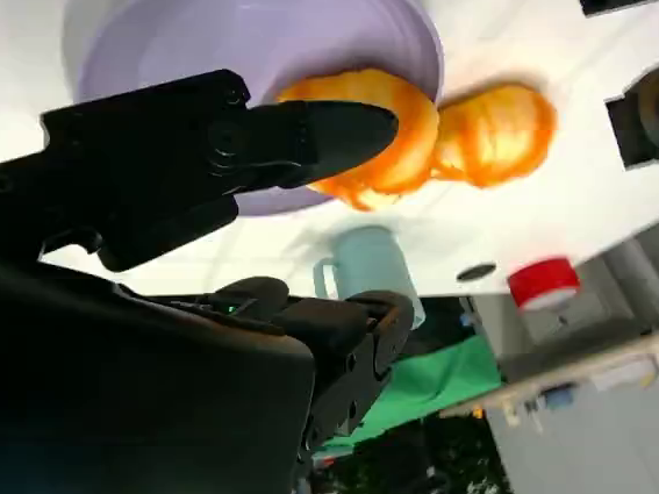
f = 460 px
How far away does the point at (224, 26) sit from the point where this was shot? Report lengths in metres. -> 0.22
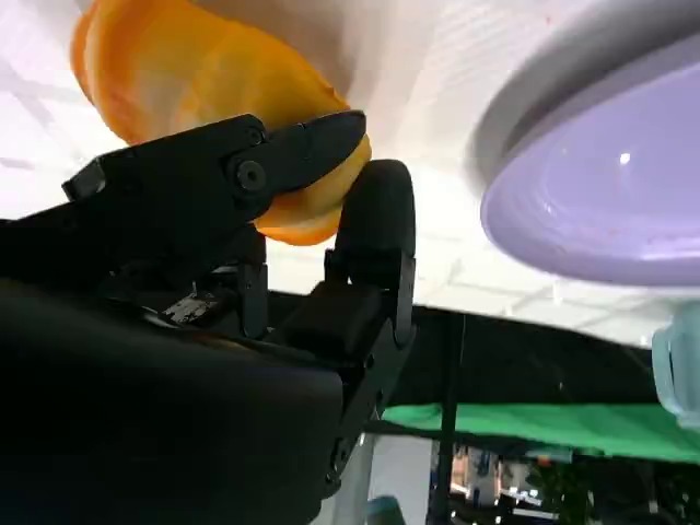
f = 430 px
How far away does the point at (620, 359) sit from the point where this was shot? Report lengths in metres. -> 0.82
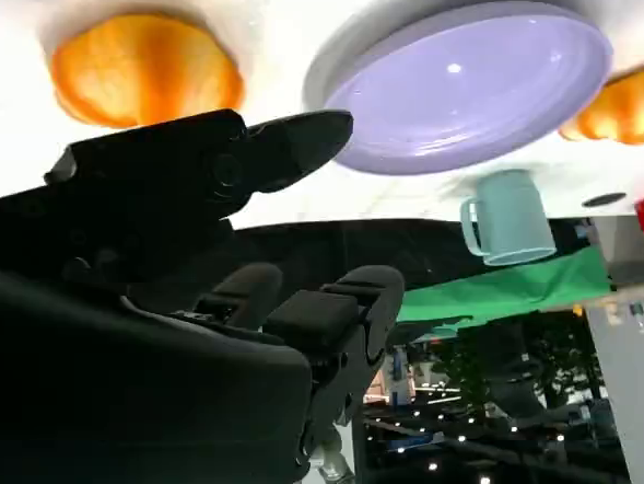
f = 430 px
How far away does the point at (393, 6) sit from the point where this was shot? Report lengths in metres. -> 0.24
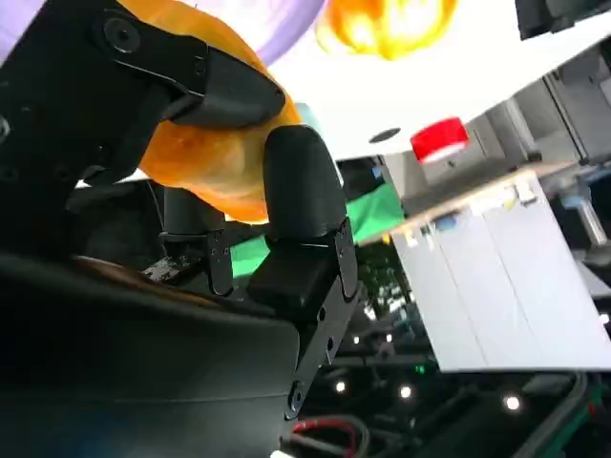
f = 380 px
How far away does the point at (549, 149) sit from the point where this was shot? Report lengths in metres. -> 2.10
